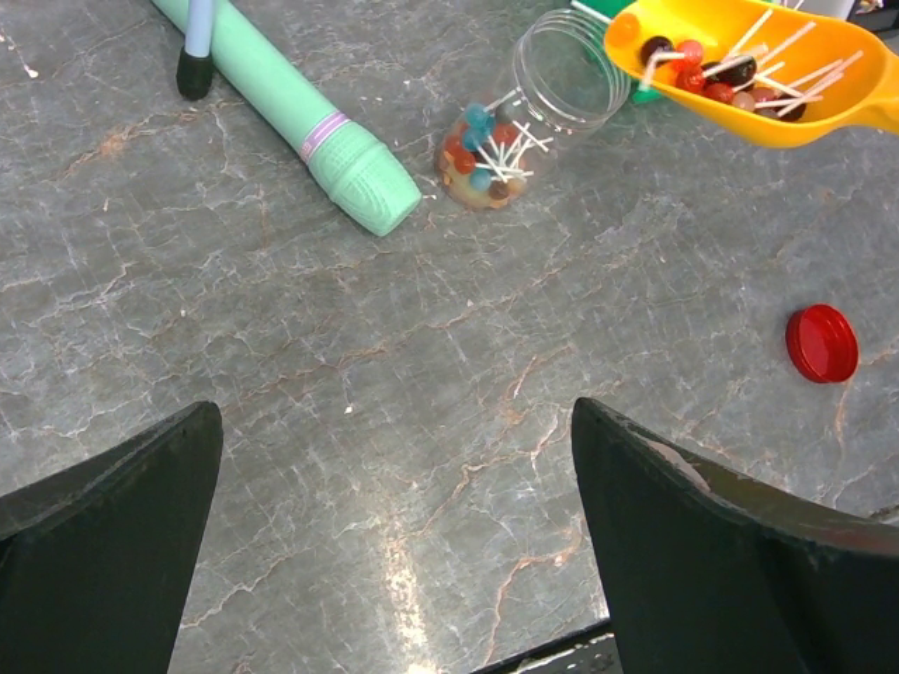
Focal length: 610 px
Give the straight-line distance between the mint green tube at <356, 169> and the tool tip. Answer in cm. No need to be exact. 22 centimeters.
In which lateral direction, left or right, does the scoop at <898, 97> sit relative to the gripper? Right.
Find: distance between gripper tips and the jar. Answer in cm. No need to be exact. 23 centimeters.
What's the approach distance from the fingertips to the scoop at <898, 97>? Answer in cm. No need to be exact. 16 centimeters.
